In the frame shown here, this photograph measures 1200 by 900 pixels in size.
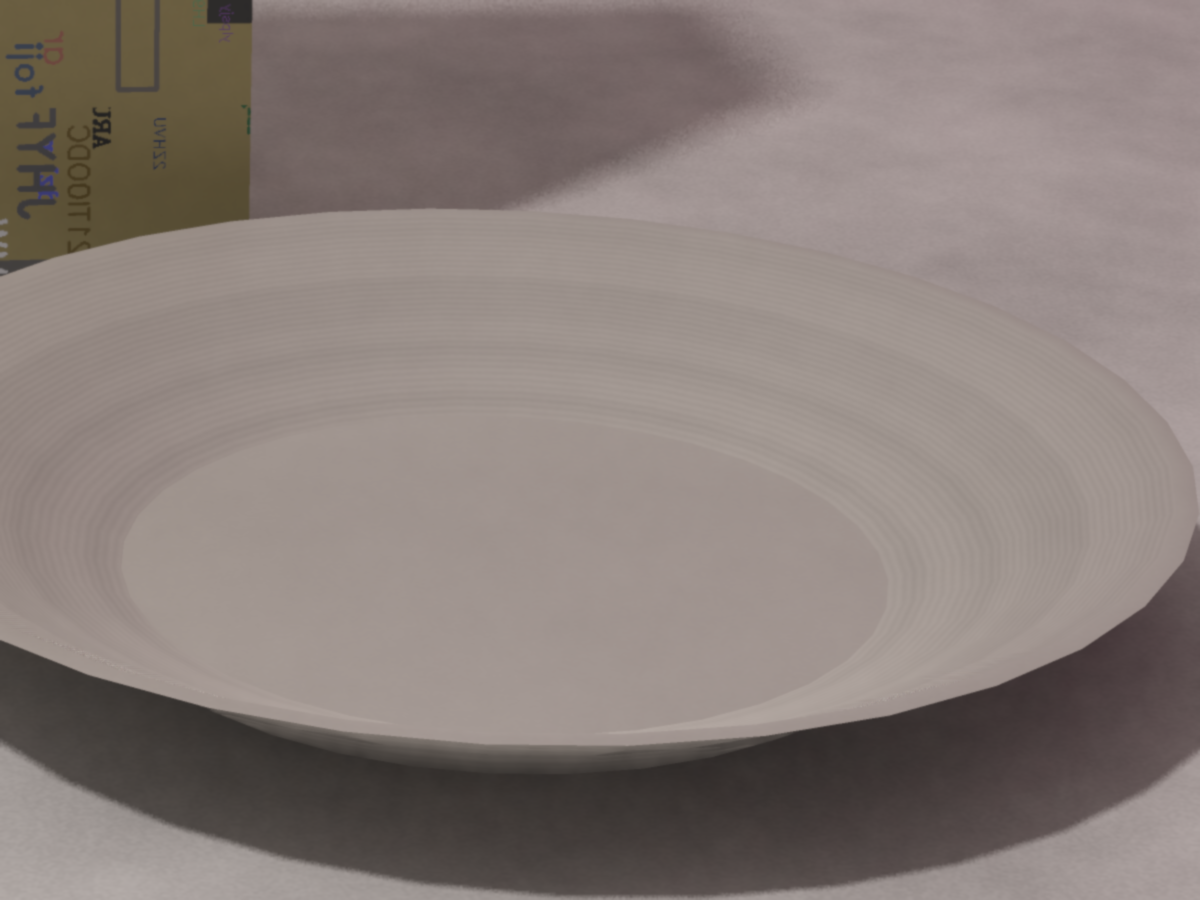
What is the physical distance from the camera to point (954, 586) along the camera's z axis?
50.9 centimetres

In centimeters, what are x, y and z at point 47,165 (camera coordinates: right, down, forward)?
(-8.9, -4.6, 59.5)

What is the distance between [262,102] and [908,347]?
0.662 feet

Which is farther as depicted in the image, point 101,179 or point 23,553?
point 101,179

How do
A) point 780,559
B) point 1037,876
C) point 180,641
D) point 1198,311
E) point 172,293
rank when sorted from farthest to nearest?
point 1198,311 > point 172,293 > point 780,559 > point 180,641 > point 1037,876

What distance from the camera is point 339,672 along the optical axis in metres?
0.483

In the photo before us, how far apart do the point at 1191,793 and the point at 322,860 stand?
113 mm

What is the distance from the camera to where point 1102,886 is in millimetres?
448

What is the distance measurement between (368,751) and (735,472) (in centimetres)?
10.9

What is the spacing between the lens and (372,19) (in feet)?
2.564

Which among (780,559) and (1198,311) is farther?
(1198,311)

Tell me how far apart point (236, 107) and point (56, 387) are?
7.5 centimetres

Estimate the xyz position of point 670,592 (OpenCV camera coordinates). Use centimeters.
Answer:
(1.0, 2.0, 51.1)

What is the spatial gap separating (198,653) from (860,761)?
0.290 ft

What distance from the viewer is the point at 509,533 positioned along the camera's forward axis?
52.7cm

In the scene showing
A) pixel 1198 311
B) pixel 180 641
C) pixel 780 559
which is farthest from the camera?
pixel 1198 311

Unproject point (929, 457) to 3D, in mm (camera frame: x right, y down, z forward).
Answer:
(49, 1, 545)

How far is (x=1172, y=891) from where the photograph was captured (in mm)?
448

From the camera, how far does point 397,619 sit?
499mm

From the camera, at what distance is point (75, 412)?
54.1 cm

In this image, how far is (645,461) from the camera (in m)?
0.554

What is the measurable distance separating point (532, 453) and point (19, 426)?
0.078m

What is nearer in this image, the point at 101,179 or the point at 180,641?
the point at 180,641
